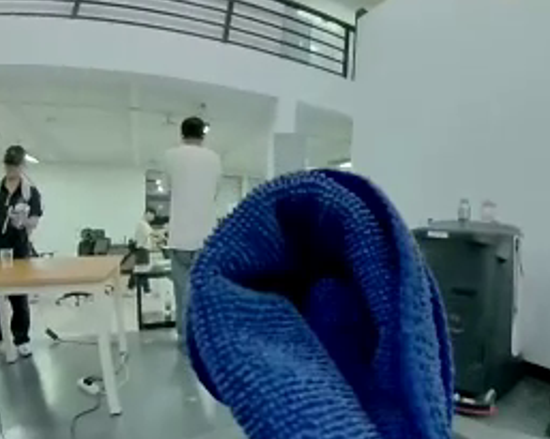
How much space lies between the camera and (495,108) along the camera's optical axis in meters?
1.99

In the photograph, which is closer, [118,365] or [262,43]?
[118,365]

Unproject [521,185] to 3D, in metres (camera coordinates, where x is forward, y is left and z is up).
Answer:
(1.787, -1.646, 0.282)

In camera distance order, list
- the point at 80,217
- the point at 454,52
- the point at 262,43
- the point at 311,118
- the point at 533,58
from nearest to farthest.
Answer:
the point at 533,58 → the point at 454,52 → the point at 262,43 → the point at 311,118 → the point at 80,217

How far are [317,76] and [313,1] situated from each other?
98.18 inches

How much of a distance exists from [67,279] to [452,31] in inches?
130.08

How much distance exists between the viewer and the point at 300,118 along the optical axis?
13.613 feet

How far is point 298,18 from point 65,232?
5808 mm

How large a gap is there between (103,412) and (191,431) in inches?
22.16

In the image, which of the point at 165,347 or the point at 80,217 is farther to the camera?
the point at 80,217

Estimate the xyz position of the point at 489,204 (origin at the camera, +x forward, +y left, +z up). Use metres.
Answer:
(1.629, -1.245, 0.118)

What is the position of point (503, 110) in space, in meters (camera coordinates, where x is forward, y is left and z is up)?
(1.925, -1.607, 0.856)

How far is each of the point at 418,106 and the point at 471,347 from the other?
223.5 cm

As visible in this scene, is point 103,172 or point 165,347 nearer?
point 165,347

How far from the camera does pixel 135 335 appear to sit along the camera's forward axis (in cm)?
282.1

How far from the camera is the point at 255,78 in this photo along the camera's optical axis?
338.9 cm

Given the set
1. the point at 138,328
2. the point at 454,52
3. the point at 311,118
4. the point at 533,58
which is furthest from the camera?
the point at 311,118

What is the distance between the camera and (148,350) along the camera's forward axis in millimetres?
2476

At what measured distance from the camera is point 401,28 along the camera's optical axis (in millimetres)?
2998

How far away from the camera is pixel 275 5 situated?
3.60 metres

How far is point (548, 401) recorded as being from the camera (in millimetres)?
1250

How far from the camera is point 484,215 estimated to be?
1.63 m

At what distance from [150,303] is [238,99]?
246.9 cm
